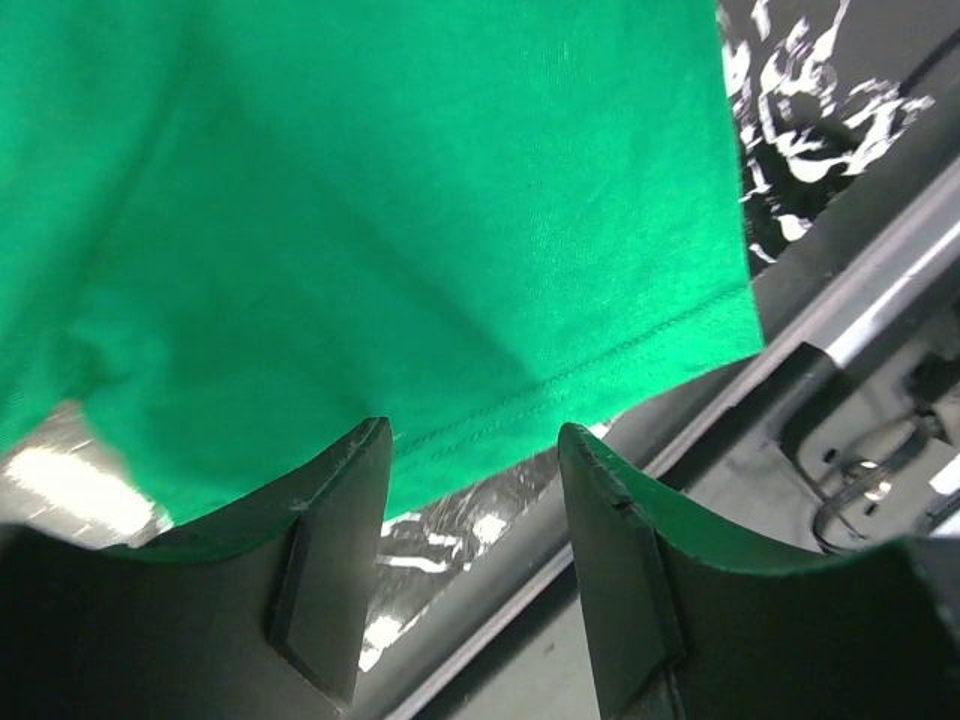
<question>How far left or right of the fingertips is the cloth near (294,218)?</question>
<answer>4.0 cm left</answer>
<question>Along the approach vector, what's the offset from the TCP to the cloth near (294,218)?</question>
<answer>2.6 cm</answer>
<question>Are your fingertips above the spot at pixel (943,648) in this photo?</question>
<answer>yes</answer>
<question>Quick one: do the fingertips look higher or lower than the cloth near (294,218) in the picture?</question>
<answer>lower</answer>
